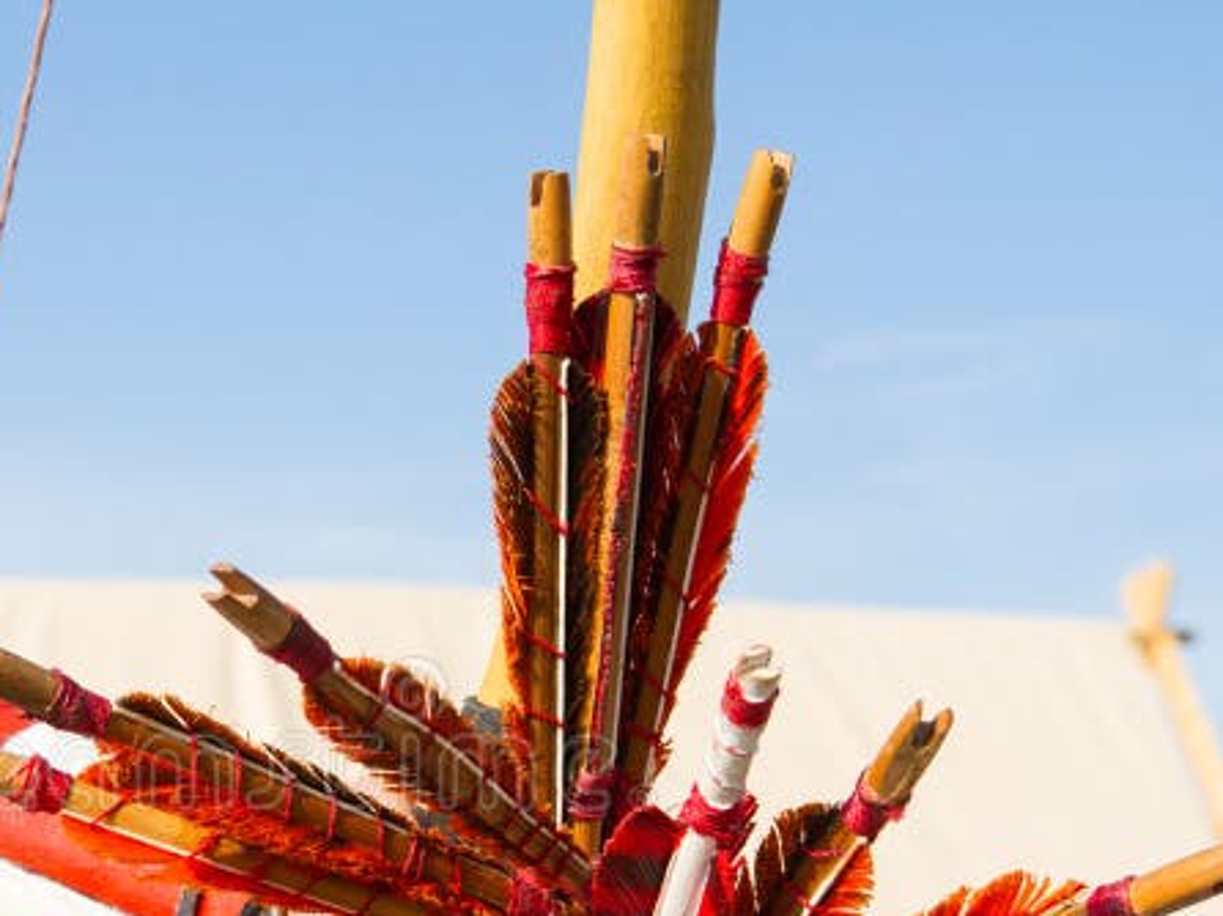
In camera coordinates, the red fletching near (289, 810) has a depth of 30 inches.
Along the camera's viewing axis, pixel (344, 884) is 31 inches out.
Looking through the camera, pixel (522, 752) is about 32 inches away.
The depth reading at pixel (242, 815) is 30 inches.
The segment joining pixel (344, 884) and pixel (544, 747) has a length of 3 inches.
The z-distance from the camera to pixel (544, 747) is 32 inches.
